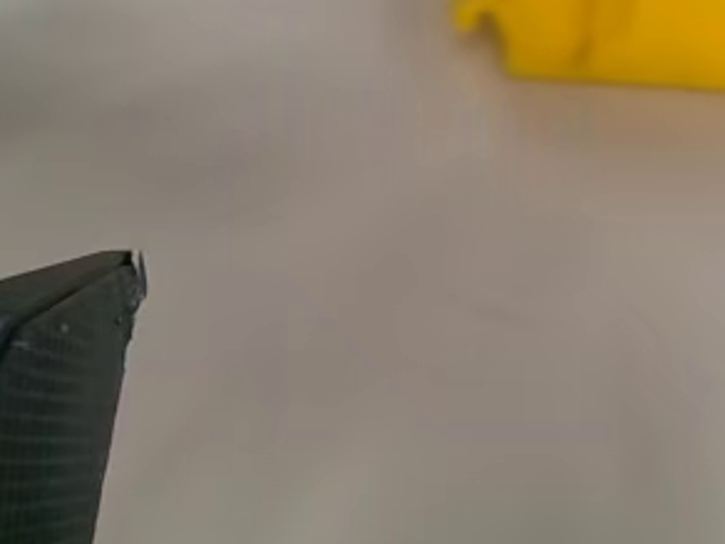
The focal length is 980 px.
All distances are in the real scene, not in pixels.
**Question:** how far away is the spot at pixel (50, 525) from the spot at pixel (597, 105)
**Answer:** 0.321m.

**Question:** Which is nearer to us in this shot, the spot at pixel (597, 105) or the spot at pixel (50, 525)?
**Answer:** The spot at pixel (50, 525).

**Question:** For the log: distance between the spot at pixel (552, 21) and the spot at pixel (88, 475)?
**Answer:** 0.295m.

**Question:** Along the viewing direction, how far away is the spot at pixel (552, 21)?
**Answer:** 0.345m.

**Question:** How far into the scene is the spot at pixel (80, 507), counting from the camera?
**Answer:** 0.085m.

